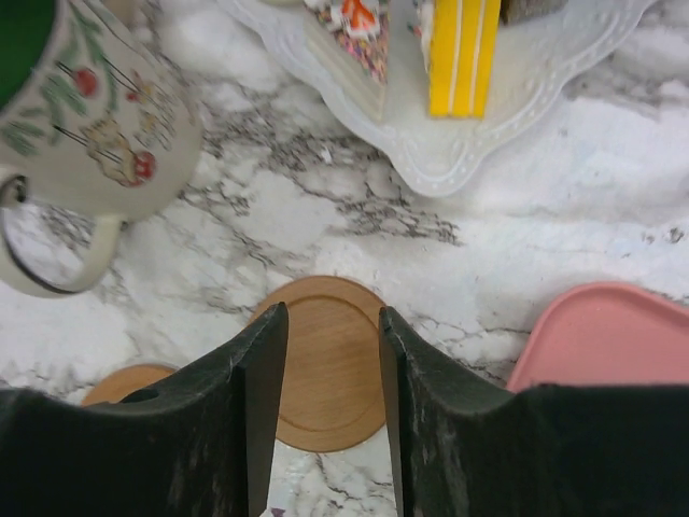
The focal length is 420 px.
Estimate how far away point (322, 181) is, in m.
0.244
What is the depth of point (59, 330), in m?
0.258
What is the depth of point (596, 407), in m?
0.037
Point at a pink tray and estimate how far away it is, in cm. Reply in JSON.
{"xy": [604, 333], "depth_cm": 20.2}
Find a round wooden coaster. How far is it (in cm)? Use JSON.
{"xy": [130, 379], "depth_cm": 23.6}
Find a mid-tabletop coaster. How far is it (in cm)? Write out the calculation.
Position in the image: (331, 404)
Endpoints: (318, 277), (318, 451)
Span in the image = 451 − 277 = 174 px
Real span ≈ 8.9 cm
Distance = focal length × real span / span in the image = 420 × 8.9 / 174 = 21.5 cm
